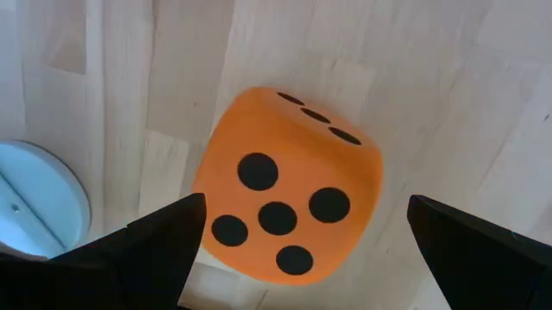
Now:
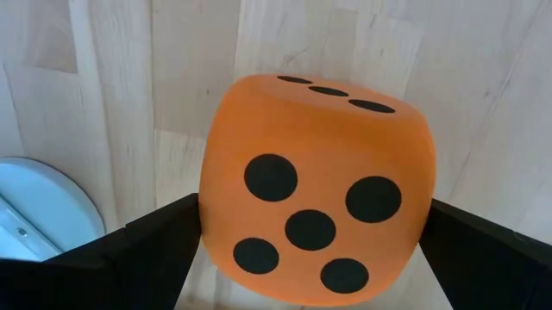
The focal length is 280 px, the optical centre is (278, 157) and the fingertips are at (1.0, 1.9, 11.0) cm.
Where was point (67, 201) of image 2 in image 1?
[59, 184]
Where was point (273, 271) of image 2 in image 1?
[240, 246]
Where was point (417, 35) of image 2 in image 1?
[370, 77]
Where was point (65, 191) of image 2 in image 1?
[59, 174]
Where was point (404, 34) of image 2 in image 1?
[360, 75]
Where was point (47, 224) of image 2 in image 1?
[38, 203]
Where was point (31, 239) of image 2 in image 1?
[21, 215]
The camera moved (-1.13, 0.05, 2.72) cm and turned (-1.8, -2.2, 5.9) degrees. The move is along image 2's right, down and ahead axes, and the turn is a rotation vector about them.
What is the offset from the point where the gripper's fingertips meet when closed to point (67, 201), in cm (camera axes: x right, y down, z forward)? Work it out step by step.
In image 1: (59, 184)
Lens distortion: small
Without the rotation = (59, 184) rotated by (1.8, 2.2, -5.9) degrees = (80, 196)
Disparity in x = 80 − 67 = 13 px
Pixels from centre = 80 − 278 = -198 px
Depth = (focal length × move right − pixels from centre × move ahead) / disparity = (280 × (-1.13) − (-198) × 2.72) / 13 = (-316.4 − (-538.56)) / 13 = 222.16 / 13 = 17.1 cm
Right of the camera = (x − centre x) × depth / focal length = (67 − 278) × 17.1 / 280 = -12.9 cm
Down from the camera = (y − centre y) × depth / focal length = (201 − 157) × 17.1 / 280 = 2.7 cm
From the fingertips = (right, down, depth) − fingertips = (-12.9, 2.7, 17.1) − (1.0, 1.9, 11.0) = (-13.9, 0.8, 6.1) cm
Between the fingers? no
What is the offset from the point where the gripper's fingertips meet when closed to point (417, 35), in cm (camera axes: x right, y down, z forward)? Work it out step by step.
In image 1: (370, 77)
Lens distortion: small
Without the rotation = (370, 77) rotated by (1.8, 2.2, -5.9) degrees = (374, 56)
Disparity in x = 374 − 417 = -43 px
Pixels from centre = 374 − 278 = 96 px
Depth = (focal length × move right − pixels from centre × move ahead) / disparity = (280 × (-1.13) − 96 × 2.72) / (-43) = (-316.4 − 261.12) / (-43) = -577.52 / (-43) = 13.4 cm
Right of the camera = (x − centre x) × depth / focal length = (417 − 278) × 13.4 / 280 = 6.7 cm
Down from the camera = (y − centre y) × depth / focal length = (35 − 157) × 13.4 / 280 = -5.8 cm
From the fingertips = (right, down, depth) − fingertips = (6.7, -5.8, 13.4) − (1.0, 1.9, 11.0) = (5.7, -7.7, 2.4) cm
Between the fingers? no
